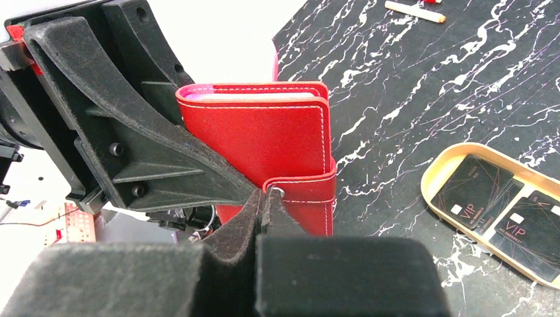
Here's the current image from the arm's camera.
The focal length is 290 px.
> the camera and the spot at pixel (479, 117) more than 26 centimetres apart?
yep
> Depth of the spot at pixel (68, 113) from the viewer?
approx. 12.4 centimetres
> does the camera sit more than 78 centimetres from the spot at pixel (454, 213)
nope
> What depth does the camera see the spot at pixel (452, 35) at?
approx. 47.3 centimetres
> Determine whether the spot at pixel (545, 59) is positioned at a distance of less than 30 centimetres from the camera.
nope
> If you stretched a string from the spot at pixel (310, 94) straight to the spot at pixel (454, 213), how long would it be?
approx. 33.0 centimetres
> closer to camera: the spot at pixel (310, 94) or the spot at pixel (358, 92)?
the spot at pixel (310, 94)
